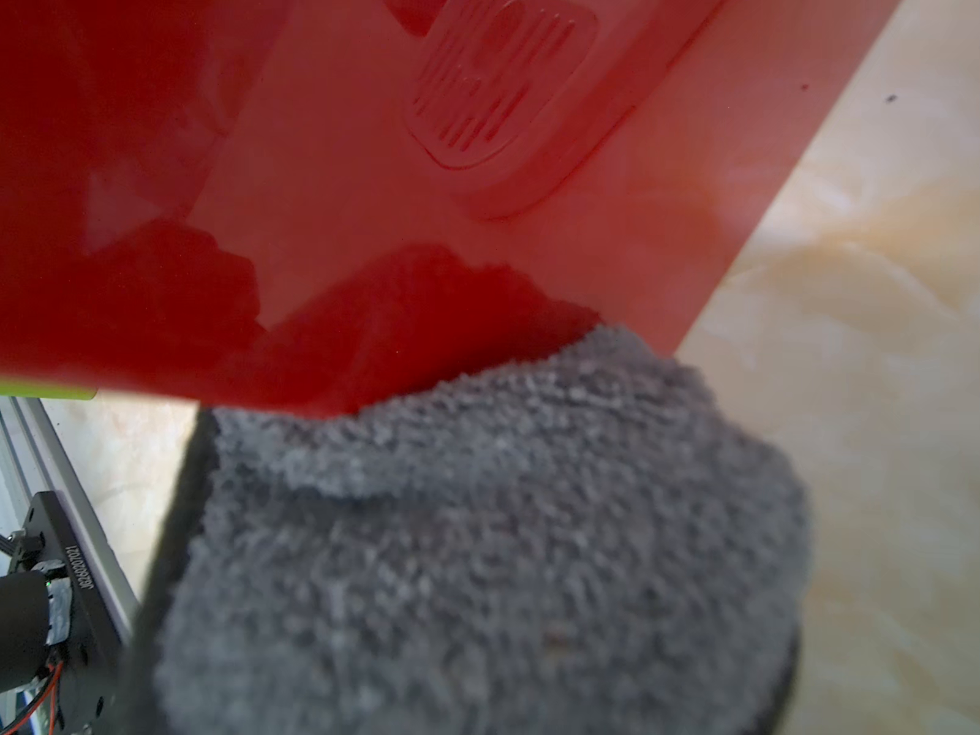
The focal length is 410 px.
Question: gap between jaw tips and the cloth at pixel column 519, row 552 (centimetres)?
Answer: 5.4 centimetres

